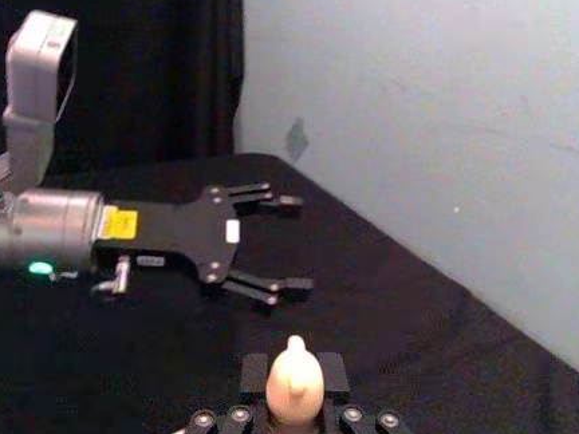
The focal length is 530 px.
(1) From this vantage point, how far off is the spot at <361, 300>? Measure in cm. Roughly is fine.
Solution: approximately 53 cm
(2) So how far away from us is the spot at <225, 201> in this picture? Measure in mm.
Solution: approximately 386 mm
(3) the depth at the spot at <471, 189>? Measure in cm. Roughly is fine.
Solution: approximately 54 cm
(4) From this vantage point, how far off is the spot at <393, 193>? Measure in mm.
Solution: approximately 645 mm
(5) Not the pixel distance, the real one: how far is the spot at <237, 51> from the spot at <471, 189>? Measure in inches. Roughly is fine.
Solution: approximately 21 in
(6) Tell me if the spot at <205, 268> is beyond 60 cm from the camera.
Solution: no
